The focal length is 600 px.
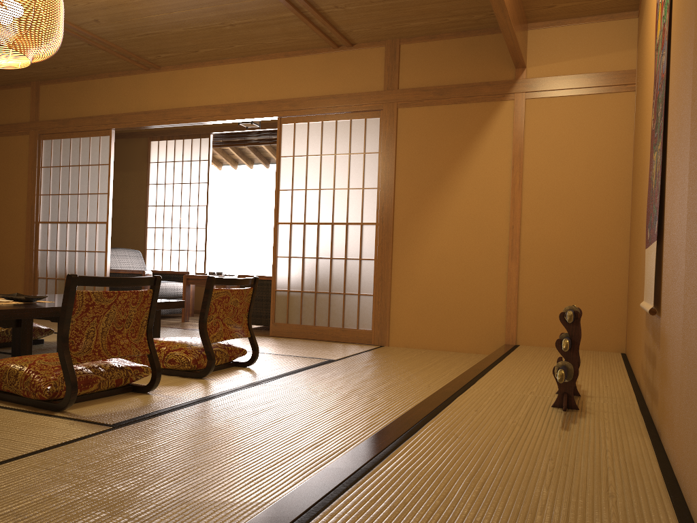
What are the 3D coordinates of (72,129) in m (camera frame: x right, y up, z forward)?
(-2.85, 1.49, 6.24)

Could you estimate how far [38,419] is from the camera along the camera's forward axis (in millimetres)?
2250

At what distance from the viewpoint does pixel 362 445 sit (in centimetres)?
175

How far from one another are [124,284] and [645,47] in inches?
120

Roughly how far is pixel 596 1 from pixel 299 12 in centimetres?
208

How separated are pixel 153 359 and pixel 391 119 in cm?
299

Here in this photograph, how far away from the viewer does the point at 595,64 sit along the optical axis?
434cm

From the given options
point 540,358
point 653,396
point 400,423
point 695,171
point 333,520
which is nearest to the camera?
point 333,520

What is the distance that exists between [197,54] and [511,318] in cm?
358

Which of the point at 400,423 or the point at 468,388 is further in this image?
the point at 468,388

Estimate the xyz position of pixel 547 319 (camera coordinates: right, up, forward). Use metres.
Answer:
(1.47, -0.33, 4.45)

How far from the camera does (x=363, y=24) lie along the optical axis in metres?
4.65

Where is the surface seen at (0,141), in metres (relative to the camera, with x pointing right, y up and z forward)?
(-3.83, 1.45, 6.65)

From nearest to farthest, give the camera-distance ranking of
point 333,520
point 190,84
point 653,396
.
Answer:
point 333,520 → point 653,396 → point 190,84

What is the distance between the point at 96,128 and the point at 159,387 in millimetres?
4103

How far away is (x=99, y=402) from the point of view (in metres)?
2.56

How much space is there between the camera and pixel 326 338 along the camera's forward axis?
5.14 meters

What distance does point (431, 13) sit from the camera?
4412mm

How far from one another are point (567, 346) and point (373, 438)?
0.83 metres

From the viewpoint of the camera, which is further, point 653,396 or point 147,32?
point 147,32

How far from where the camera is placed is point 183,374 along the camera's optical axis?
322cm

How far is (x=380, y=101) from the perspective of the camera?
494 cm

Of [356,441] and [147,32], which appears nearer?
[356,441]
